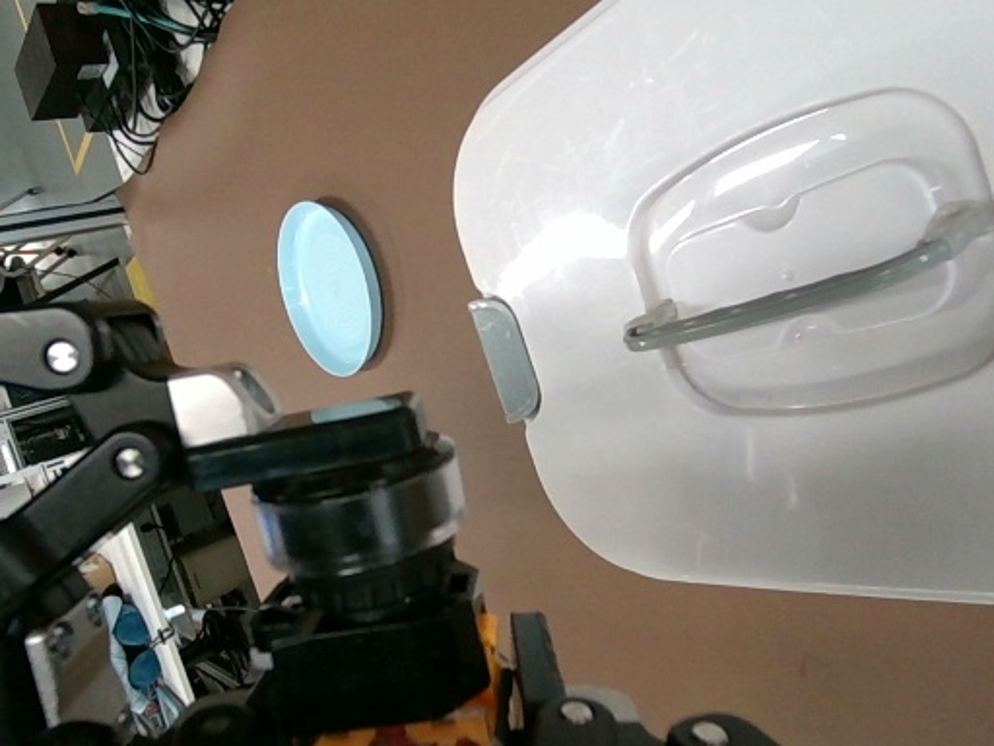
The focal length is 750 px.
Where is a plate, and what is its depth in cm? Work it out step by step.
Location: (331, 282)
Edge pixels: (316, 202), (345, 376)
Size in pixels = √((345 − 316)² + (376 − 202)²) = 176 px
Physical size ≈ 18.1 cm
Distance from the camera = focal length × physical size ÷ size in pixels = 750 × 18.1 ÷ 176 = 77.1 cm
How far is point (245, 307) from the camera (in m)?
0.978
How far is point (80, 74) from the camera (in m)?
1.024
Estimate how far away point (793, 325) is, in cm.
25.4
